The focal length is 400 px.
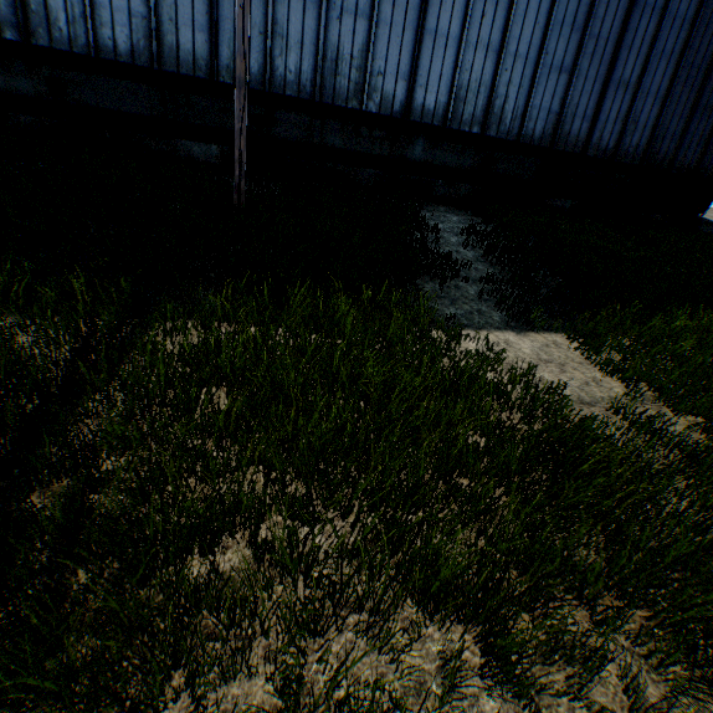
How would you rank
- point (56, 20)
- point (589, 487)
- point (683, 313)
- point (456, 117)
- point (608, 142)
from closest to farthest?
point (589, 487) → point (683, 313) → point (56, 20) → point (456, 117) → point (608, 142)

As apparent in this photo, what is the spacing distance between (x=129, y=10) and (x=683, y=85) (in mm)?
18552

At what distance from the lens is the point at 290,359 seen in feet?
14.8

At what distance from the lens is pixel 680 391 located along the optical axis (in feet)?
21.3

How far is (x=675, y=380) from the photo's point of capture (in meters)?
6.30

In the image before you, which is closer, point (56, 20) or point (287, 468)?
point (287, 468)

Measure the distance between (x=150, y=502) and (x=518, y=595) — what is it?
8.81 feet

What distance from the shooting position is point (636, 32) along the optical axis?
44.7 feet

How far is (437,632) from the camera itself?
9.58ft

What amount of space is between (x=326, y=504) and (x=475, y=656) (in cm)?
148

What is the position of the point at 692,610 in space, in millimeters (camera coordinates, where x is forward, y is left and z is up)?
(2992, -2497, -1893)

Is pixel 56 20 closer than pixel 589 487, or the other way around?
pixel 589 487

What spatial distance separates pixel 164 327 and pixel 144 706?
12.3ft

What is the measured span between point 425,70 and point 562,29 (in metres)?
4.86

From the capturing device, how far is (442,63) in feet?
40.6

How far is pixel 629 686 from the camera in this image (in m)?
2.89

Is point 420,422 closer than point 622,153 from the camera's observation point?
Yes

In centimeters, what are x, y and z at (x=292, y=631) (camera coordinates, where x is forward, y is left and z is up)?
(249, 40, -173)

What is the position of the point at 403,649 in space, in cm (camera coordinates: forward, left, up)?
(257, -30, -189)

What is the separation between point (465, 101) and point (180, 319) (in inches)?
488

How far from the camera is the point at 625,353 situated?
6790 mm

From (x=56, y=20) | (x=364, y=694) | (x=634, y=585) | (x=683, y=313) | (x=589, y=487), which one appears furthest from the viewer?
(x=56, y=20)

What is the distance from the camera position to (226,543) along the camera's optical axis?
3.05m
